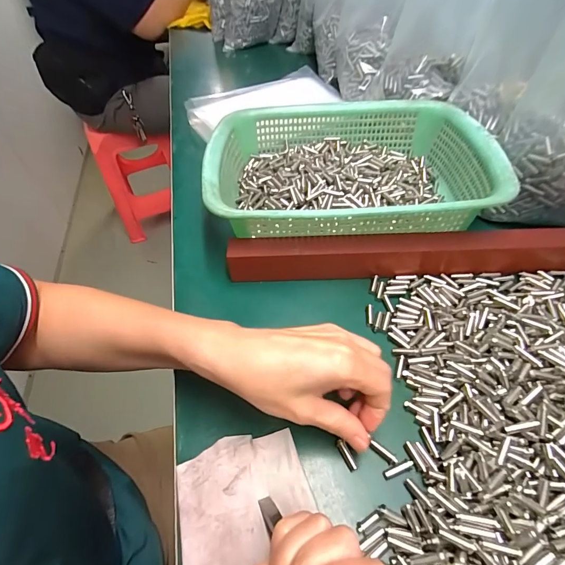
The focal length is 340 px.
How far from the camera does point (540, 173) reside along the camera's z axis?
0.331 m

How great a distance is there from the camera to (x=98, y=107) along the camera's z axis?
1.100 meters

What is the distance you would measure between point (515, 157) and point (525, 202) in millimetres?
49

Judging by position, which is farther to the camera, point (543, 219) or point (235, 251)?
point (543, 219)

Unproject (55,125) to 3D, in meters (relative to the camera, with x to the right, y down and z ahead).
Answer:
(-0.984, -0.679, 1.466)

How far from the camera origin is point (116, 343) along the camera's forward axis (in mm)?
252

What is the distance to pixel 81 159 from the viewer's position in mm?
1628

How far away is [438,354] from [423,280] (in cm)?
8.9

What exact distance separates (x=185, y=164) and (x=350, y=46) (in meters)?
0.345

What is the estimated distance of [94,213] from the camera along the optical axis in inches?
69.95

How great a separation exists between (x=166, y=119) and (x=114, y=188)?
370 mm

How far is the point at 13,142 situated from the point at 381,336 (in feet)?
6.119

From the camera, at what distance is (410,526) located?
20.9cm

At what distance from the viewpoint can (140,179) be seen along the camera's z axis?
181.2 centimetres

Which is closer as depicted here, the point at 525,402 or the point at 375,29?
the point at 525,402

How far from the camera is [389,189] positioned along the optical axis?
0.389 meters

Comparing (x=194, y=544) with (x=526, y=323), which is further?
(x=526, y=323)

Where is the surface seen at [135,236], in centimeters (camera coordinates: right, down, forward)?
(-64.6, -20.2, 149.1)

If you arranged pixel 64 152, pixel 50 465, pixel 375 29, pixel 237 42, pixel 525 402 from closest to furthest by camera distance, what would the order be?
pixel 50 465, pixel 525 402, pixel 375 29, pixel 237 42, pixel 64 152

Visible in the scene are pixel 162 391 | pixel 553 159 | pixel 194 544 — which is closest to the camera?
pixel 194 544

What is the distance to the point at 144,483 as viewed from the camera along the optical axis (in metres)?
0.420

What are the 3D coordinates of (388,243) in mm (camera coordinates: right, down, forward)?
(102, -37, 327)

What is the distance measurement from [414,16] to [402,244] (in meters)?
0.318
